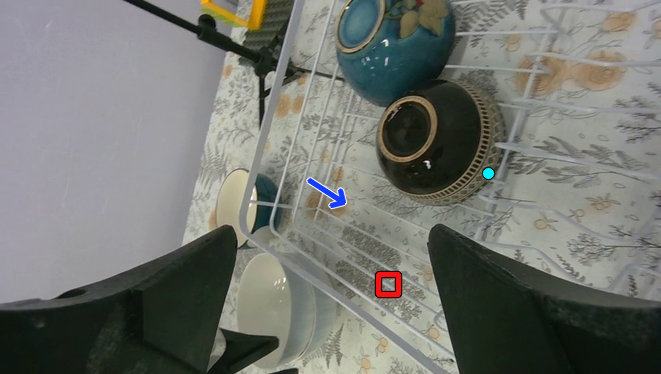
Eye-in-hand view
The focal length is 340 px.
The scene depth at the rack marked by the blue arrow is 42.0 centimeters.
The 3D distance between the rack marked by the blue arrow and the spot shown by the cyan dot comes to 19.3 centimeters.
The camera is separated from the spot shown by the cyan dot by 26.4 centimeters.
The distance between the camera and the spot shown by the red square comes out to 34.0 centimeters.
